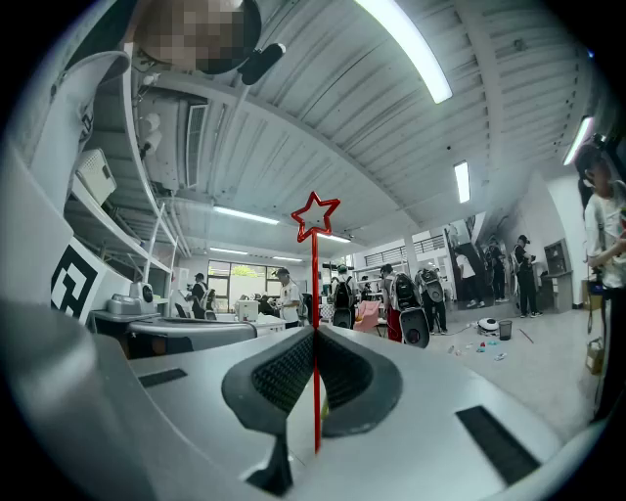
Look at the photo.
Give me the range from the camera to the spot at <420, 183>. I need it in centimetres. 243 cm
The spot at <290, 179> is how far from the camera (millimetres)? 2375 mm
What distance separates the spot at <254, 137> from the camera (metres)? 1.55 m
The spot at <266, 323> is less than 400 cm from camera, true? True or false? True
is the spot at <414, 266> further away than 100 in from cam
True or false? True
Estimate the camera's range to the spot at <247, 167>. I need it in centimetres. 202 cm
